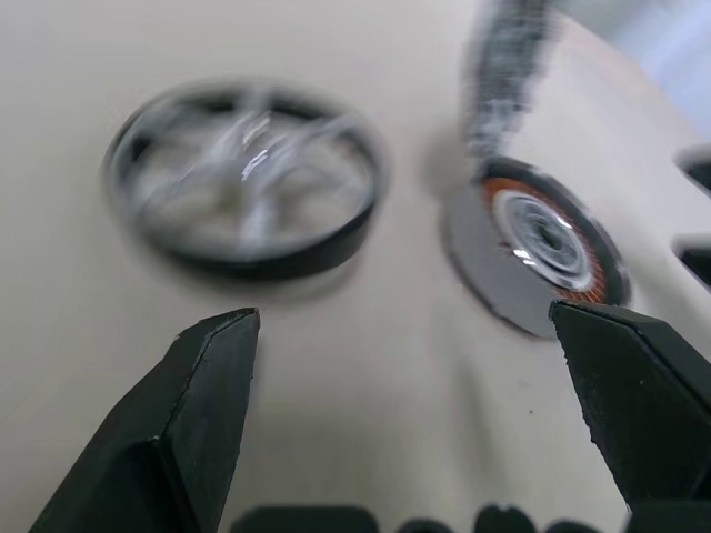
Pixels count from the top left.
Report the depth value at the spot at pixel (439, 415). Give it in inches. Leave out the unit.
5.7
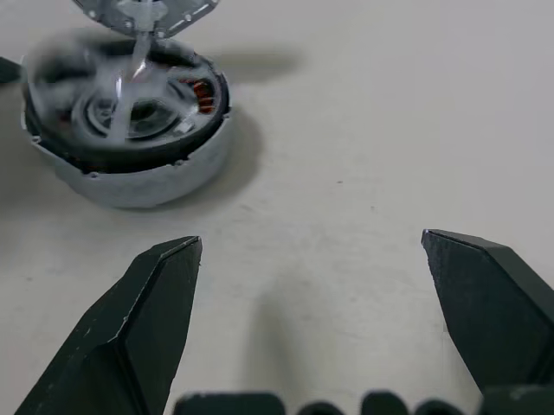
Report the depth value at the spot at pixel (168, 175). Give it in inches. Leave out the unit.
5.7
